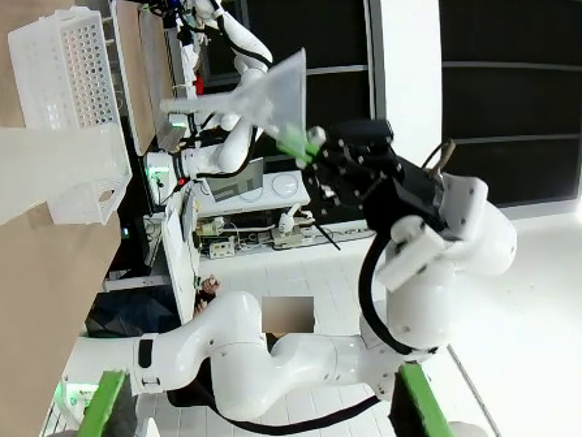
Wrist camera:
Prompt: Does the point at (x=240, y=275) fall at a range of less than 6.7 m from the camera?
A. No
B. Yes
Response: B. Yes

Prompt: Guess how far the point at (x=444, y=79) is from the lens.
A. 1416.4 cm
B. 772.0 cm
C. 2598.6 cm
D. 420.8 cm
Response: D. 420.8 cm

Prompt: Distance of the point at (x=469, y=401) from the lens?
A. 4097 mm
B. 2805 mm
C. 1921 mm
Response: B. 2805 mm

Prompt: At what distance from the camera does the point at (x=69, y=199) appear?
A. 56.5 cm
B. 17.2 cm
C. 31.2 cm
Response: A. 56.5 cm

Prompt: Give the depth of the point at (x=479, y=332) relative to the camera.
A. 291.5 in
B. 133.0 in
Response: B. 133.0 in

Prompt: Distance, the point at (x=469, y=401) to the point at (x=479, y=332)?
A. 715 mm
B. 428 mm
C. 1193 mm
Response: A. 715 mm

